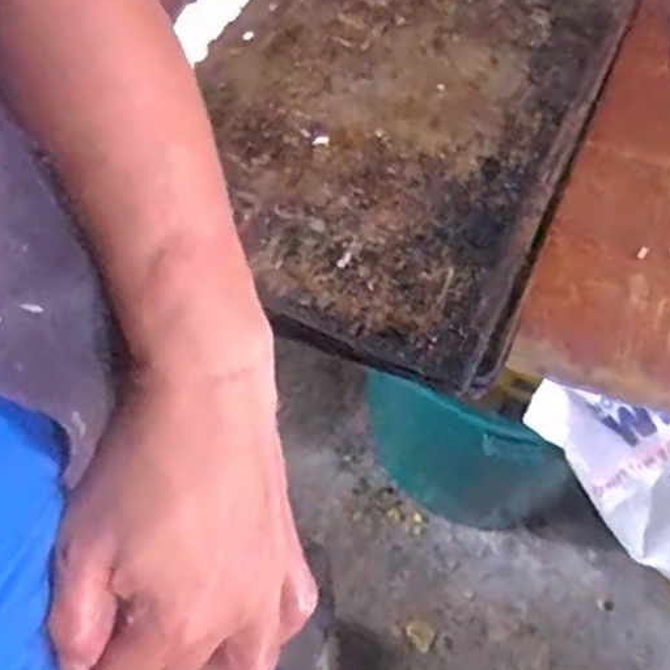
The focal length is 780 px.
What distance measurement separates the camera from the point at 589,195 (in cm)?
55.4

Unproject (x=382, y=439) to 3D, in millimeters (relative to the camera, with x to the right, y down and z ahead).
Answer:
(77, 163, 1264)

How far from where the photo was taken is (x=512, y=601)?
119.7 cm

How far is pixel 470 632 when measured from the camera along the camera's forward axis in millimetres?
1187

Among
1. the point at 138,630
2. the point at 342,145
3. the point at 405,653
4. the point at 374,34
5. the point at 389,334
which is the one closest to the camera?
the point at 138,630

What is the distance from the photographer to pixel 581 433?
2.435 feet

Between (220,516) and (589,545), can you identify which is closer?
(220,516)

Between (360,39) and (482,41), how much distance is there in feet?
0.320

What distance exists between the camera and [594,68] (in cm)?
58.1

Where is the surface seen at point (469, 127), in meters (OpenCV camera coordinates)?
(0.099, -0.153, 0.561)

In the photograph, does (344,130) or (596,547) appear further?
(596,547)

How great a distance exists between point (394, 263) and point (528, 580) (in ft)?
2.850

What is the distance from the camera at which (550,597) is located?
1209 millimetres

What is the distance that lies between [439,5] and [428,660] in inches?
36.33

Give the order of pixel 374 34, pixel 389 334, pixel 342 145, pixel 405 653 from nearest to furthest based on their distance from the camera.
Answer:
pixel 389 334
pixel 342 145
pixel 374 34
pixel 405 653

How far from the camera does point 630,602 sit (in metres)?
1.180

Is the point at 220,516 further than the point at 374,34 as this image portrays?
No

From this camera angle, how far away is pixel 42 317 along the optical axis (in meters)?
0.255

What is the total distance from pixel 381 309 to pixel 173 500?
235 mm

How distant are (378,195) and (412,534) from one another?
2.740 ft

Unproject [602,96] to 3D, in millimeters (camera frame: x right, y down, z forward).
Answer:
(198, -177, 557)

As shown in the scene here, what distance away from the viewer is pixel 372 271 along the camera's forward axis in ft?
1.643

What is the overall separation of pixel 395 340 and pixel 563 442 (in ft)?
1.116
